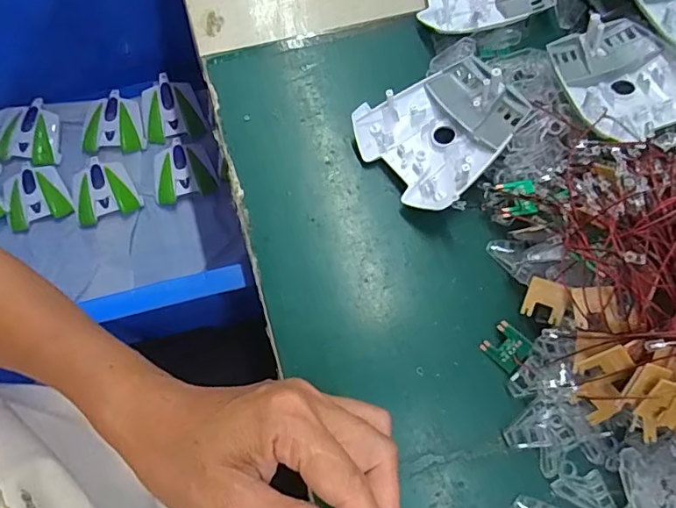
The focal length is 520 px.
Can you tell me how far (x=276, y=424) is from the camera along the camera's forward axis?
0.699 feet

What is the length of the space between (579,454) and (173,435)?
10.03 inches

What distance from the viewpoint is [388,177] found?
0.388 m

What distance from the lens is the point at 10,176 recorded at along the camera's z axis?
786 mm

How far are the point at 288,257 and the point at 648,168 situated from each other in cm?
23.5

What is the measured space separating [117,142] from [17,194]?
0.164 meters

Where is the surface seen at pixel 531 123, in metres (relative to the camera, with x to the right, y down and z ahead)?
(0.138, -0.093, 0.368)

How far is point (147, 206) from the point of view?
0.785 meters

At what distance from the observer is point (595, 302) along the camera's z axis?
0.311 metres

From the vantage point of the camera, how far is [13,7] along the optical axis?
689 millimetres

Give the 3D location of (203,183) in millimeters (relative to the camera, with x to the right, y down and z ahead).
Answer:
(-205, -107, 786)

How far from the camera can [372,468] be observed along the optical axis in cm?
22.8

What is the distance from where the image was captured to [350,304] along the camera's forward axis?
35.8cm

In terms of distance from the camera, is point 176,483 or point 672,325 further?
point 672,325

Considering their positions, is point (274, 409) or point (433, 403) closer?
point (274, 409)

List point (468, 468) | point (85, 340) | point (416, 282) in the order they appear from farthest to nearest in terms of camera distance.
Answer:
point (416, 282) → point (468, 468) → point (85, 340)

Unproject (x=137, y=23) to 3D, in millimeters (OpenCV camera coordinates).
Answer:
(-297, -341, 762)

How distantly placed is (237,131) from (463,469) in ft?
0.950

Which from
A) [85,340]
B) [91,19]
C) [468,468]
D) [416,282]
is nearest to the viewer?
[85,340]

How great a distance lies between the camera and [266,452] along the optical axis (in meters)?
0.214

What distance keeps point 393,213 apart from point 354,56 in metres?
0.141

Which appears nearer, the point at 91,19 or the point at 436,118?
the point at 436,118

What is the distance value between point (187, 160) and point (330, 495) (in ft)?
2.183
